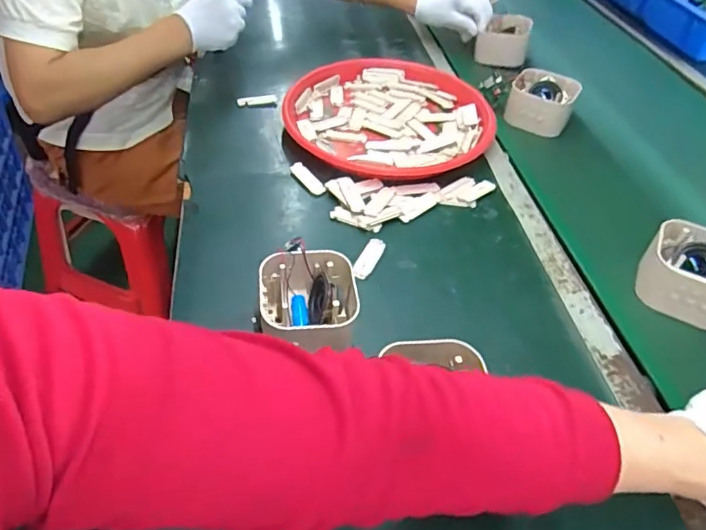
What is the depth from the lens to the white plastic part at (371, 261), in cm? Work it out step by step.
Opposite edges: (381, 240), (355, 278)
Actual span across the line of sight ≈ 5.1 cm
Span in pixels = √((381 − 355)² + (278 − 240)²) = 46 px
Focal length ≈ 540 px
Depth = focal length × actual span / span in pixels = 540 × 5.1 / 46 = 59.9 cm
